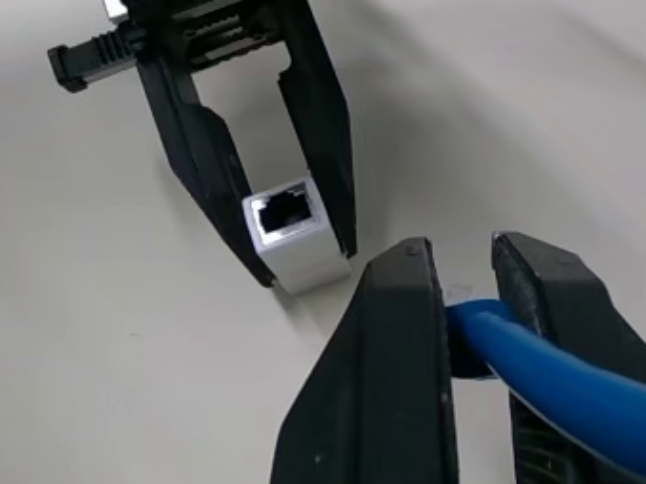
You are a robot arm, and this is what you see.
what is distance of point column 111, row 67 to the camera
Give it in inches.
Maybe 8.6 in.
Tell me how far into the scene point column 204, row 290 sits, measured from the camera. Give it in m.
The camera is 0.238 m from point column 204, row 290.
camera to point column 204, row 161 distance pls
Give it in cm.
It's about 20.0 cm away.
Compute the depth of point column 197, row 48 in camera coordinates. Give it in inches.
Estimated at 8.5 in.
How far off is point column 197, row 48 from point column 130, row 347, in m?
It's about 0.091 m.
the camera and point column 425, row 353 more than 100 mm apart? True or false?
false
